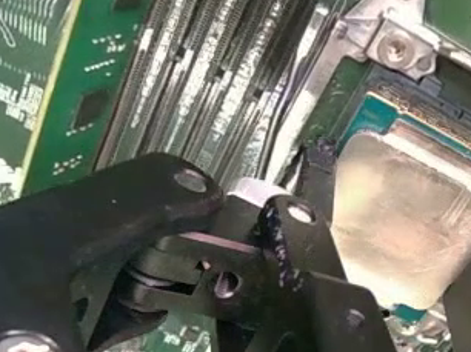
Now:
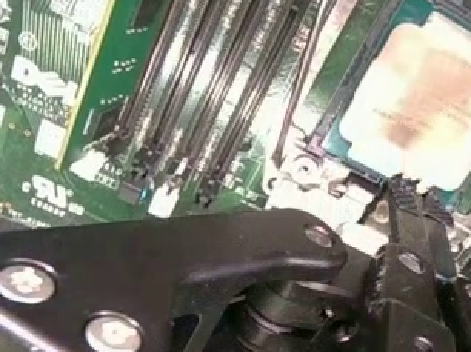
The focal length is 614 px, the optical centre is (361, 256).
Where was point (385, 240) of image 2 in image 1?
out of view
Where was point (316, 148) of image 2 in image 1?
hidden
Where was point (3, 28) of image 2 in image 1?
out of view
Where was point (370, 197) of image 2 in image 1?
hidden
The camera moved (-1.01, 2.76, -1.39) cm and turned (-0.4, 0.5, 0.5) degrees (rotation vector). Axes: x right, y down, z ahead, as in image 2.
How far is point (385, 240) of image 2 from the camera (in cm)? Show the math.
Match in image 1: out of view, so can't triangulate
Depth by eye ≈ 15.0 cm
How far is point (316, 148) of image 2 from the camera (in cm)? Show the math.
Match in image 1: hidden, so can't triangulate
Depth by eye ≈ 18.9 cm
